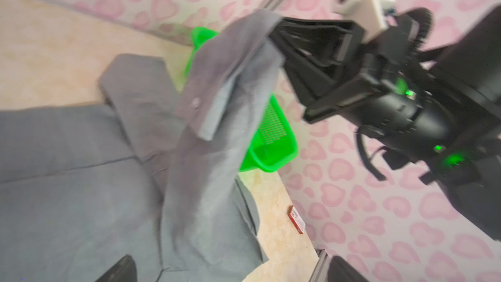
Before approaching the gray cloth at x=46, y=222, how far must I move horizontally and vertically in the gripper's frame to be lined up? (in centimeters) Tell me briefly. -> Go 21.2 cm left and 8.6 cm down.
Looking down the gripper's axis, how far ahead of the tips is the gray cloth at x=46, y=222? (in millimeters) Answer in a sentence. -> The approach-axis offset between the TCP and the gray cloth at x=46, y=222 is 118 mm.
